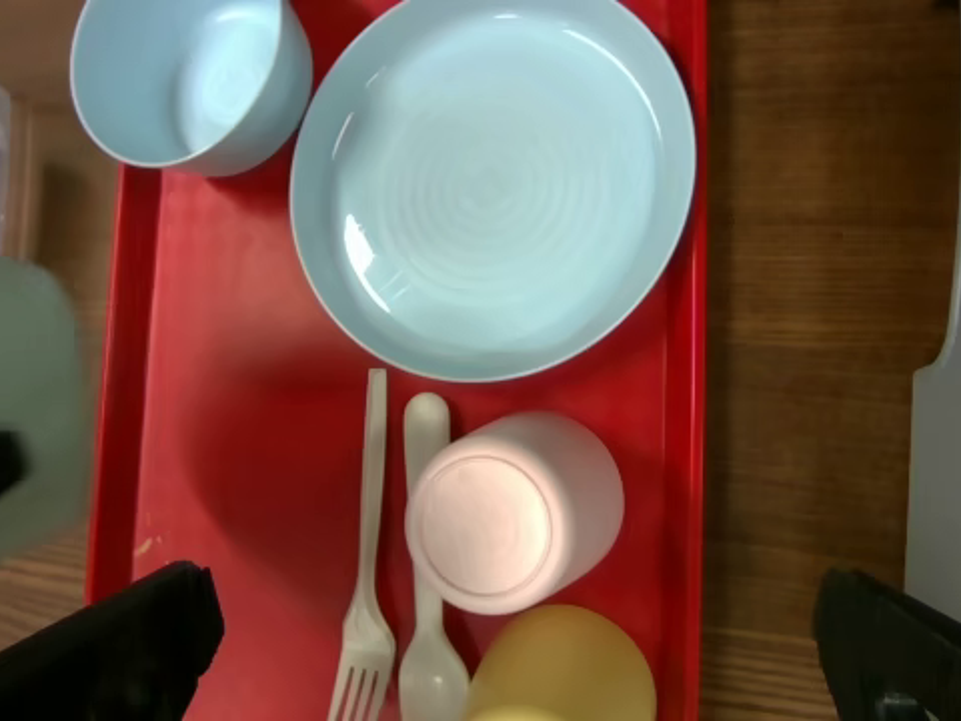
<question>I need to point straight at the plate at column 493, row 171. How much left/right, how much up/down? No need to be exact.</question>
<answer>12 millimeters left, then 25 millimeters up</answer>
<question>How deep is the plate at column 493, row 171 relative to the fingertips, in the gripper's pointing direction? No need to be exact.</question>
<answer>around 241 millimeters</answer>
